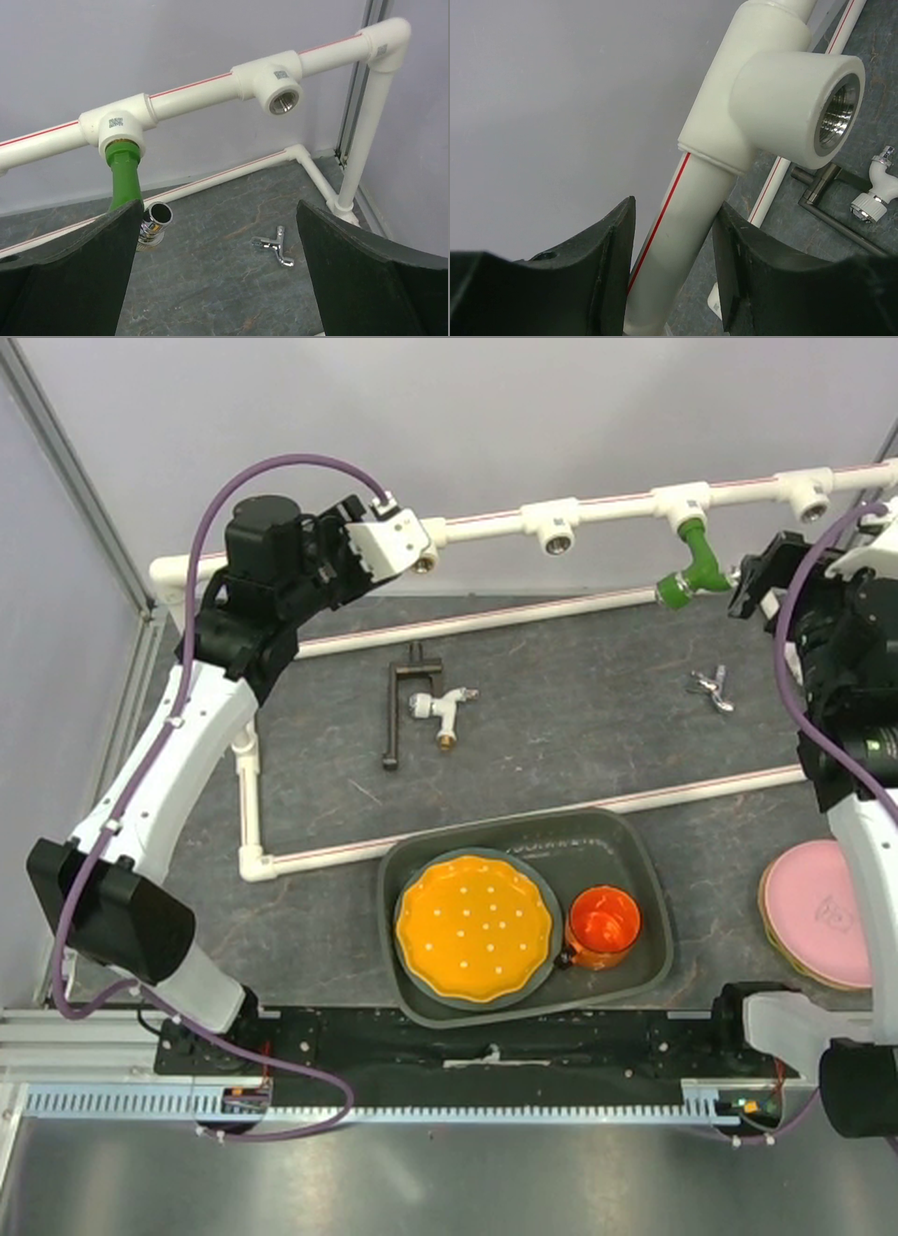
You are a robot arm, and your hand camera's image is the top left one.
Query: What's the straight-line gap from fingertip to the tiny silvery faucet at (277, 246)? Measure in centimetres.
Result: 41.7 cm
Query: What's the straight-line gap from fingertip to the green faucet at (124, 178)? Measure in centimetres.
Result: 8.6 cm
